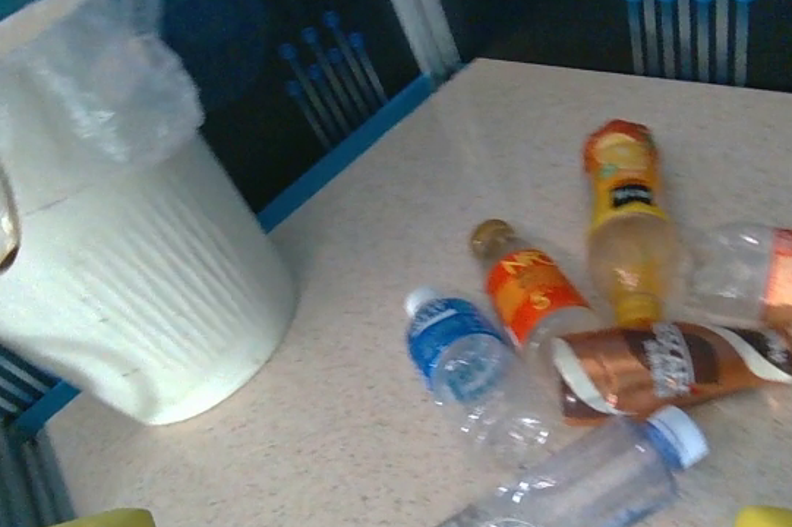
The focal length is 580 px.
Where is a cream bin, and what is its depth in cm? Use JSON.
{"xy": [125, 311], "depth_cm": 43.2}
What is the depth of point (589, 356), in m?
0.335
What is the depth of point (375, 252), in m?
0.586
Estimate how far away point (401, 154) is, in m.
0.695
